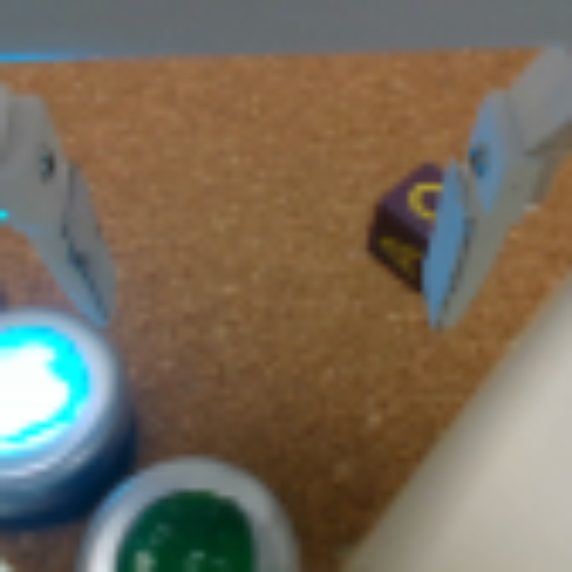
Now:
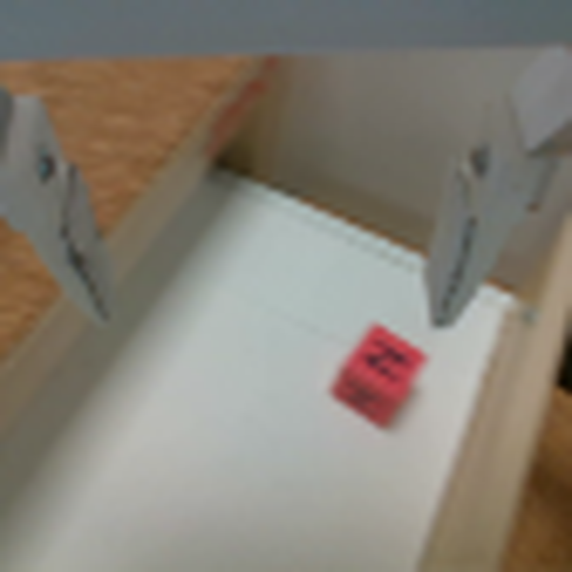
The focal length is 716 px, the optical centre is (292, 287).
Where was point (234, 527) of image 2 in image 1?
out of view
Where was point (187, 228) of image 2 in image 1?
[528, 299]
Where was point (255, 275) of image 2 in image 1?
out of view
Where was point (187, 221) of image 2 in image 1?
[528, 292]
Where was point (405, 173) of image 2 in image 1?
out of view
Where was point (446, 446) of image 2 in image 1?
out of view
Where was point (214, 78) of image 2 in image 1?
out of view
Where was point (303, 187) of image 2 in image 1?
out of view
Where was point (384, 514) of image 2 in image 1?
out of view
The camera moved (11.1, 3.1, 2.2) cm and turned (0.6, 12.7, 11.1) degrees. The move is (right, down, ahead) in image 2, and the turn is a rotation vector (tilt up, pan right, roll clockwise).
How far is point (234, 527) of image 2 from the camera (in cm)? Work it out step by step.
Match in image 1: out of view, so can't triangulate
Depth by eye ≈ 34.8 cm
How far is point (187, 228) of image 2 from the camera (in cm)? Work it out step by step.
Match in image 1: (528, 299)
Lens distortion: small
With the camera's turn undone = (528, 299) rotated by (-0.6, -12.7, -11.1) degrees = (361, 277)
Shift in x = 361 − 187 = 174 px
Pixels from centre = 361 − 292 = 69 px
Depth = (focal length × move right − pixels from centre × move ahead) ÷ shift = (716 × 11.1 − 69 × 2.2) ÷ 174 = (7947.6 − 151.8) ÷ 174 = 7795.8 ÷ 174 = 44.8 cm
